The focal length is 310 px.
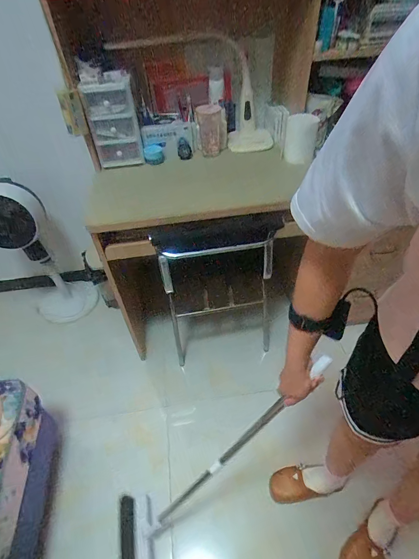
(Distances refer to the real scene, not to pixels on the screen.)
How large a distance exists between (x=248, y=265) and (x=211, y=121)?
0.506 metres

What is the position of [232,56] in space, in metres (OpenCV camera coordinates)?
(0.080, -0.756, 1.047)

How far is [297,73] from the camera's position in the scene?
3.363ft

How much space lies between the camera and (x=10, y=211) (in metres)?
1.151

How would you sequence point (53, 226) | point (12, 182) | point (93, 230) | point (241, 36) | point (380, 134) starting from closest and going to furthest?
point (380, 134)
point (93, 230)
point (241, 36)
point (12, 182)
point (53, 226)

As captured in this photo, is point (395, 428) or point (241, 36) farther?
point (241, 36)

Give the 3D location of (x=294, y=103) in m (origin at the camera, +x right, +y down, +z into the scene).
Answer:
(0.294, -0.611, 1.072)

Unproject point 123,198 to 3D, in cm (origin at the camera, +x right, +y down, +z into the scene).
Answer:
(-31.2, -29.7, 112.7)

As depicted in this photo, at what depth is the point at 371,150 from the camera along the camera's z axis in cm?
24.8

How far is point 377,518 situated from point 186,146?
134.1 centimetres

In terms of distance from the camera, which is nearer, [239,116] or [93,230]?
[93,230]

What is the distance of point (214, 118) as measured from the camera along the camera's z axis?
105.0 centimetres

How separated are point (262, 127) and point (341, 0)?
430 millimetres

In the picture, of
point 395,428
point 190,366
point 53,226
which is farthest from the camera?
point 190,366

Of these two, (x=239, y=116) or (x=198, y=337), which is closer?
(x=239, y=116)

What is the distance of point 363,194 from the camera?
292 mm

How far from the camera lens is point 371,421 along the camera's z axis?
0.632 m

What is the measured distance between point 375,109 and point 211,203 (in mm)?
984

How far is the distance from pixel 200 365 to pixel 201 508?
56.2 cm

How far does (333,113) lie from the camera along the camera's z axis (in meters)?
1.053

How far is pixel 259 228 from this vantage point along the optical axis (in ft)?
2.913

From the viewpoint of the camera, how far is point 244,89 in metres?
1.131

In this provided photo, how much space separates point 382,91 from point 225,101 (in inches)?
39.44
